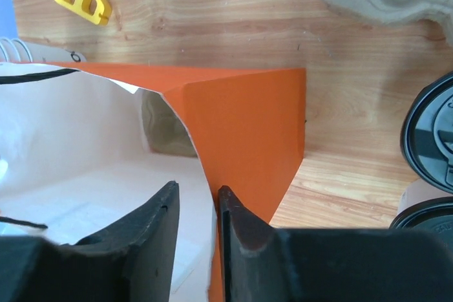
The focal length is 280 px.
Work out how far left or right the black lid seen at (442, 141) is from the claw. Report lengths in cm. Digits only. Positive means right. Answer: 16.2
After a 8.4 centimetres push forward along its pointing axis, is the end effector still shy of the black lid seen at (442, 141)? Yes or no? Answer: No.
